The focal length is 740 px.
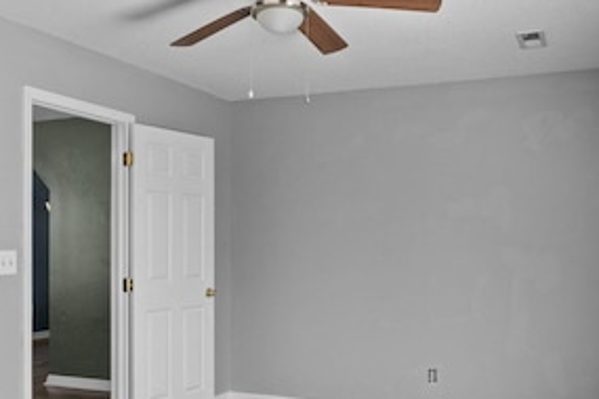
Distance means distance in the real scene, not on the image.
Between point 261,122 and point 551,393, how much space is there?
2.95 m

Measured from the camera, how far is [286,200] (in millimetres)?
5810

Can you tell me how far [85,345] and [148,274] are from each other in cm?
210

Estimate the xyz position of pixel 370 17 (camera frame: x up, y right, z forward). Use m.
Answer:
(0.93, 0.37, 3.90)

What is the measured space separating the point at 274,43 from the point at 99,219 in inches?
119

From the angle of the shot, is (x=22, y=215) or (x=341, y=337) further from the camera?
(x=341, y=337)

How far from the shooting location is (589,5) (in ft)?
12.0

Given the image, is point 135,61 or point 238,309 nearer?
point 135,61

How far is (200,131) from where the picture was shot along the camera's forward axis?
5.64 meters

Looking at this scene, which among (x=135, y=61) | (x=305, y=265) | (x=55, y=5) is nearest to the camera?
(x=55, y=5)

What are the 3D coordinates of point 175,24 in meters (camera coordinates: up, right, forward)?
(0.91, -0.65, 4.02)

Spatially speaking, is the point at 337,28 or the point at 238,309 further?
the point at 238,309

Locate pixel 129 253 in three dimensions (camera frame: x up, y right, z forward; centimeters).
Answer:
(-35, -109, 478)

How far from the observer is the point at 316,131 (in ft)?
18.8

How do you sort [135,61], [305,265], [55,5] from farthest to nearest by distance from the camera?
[305,265] > [135,61] > [55,5]

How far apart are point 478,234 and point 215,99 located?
7.42 ft

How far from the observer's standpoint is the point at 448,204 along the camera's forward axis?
523 cm

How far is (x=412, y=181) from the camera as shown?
17.6 ft

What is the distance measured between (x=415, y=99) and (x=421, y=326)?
64.2 inches

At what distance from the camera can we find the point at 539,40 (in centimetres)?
425

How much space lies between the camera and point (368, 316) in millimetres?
5465

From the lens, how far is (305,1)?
121 inches

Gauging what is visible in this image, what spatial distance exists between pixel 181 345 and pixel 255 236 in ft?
3.81
